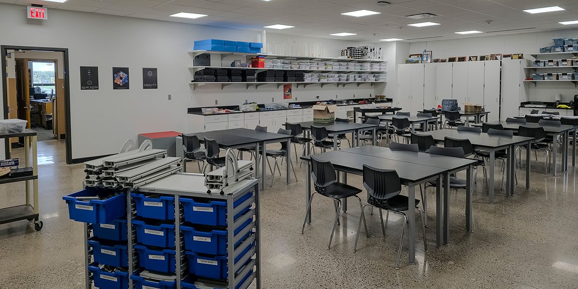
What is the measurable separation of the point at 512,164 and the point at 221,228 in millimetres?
4572

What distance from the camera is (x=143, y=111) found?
920 centimetres

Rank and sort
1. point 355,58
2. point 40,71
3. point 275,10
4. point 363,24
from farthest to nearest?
point 40,71, point 355,58, point 363,24, point 275,10

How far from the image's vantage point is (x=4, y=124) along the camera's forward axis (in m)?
4.46

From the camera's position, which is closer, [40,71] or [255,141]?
[255,141]

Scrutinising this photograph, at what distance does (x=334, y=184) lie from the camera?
469 cm

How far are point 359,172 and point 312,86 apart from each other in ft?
29.0

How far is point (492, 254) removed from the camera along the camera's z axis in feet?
13.0

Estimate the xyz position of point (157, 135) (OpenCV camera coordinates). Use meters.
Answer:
(-2.65, -0.18, 8.87)

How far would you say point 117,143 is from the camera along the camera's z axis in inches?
349

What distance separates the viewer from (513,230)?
4.56m

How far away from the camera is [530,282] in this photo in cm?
339

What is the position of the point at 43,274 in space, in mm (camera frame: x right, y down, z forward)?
(-2027, 1070, 3627)

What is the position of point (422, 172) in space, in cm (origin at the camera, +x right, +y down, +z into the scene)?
(122, 25, 403)

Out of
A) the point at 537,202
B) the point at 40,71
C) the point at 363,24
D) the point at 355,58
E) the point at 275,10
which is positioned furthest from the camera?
the point at 40,71

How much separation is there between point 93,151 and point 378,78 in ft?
29.8

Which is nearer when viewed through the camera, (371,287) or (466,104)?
(371,287)

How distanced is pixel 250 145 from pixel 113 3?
3.41m

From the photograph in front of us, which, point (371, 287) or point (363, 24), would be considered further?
point (363, 24)

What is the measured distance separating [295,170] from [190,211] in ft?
16.2

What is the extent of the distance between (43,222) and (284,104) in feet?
24.6

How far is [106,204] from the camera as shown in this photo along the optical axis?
271cm

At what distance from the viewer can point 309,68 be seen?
39.4 feet
